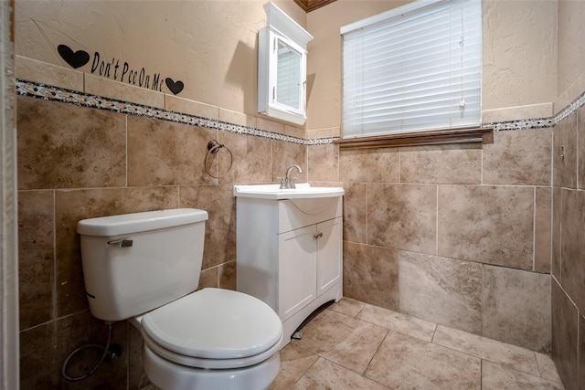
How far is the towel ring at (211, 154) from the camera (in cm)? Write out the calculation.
Opposite edges: (215, 140), (215, 179)
Actual size ≈ 21.8 cm
Size in pixels = 179 − 140 = 39 px
Focal length ≈ 270 px
Depth = focal length × actual size ÷ size in pixels = 270 × 21.8 ÷ 39 = 150.9 cm
